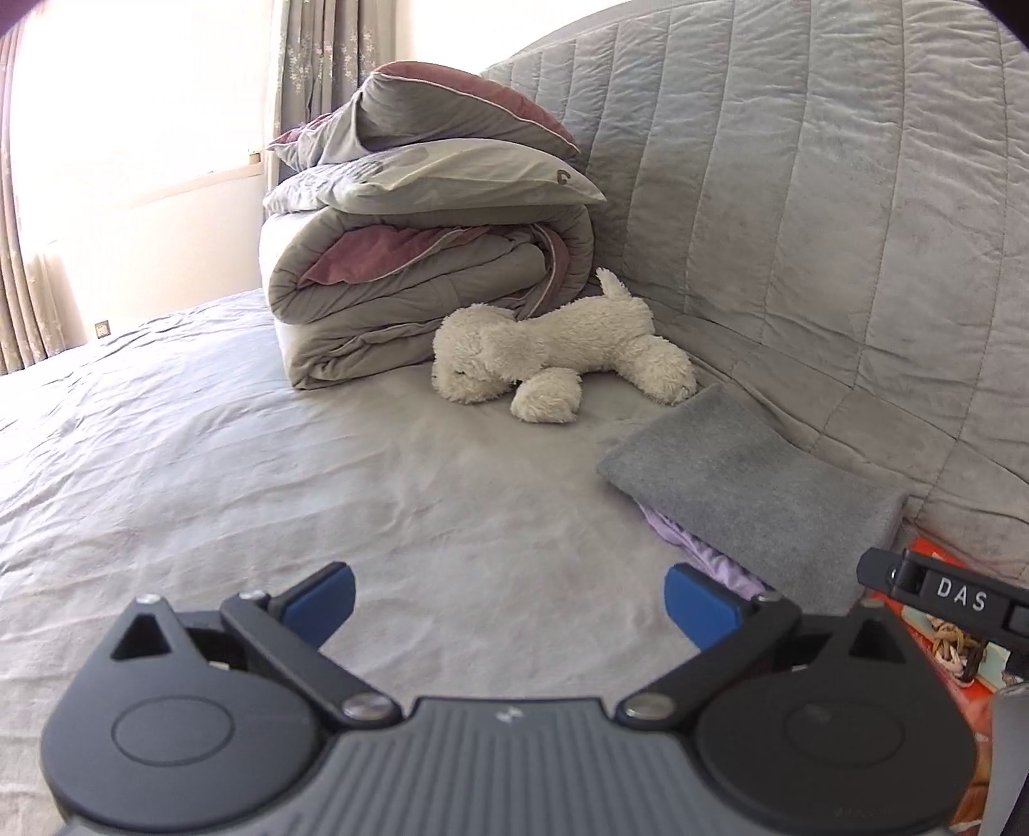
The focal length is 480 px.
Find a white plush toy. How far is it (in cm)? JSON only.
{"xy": [483, 352], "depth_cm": 54.4}
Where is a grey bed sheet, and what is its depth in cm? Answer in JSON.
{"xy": [162, 456], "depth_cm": 50.7}
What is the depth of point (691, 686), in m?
0.064
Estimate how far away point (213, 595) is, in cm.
33.4
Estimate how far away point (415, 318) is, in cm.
68.4
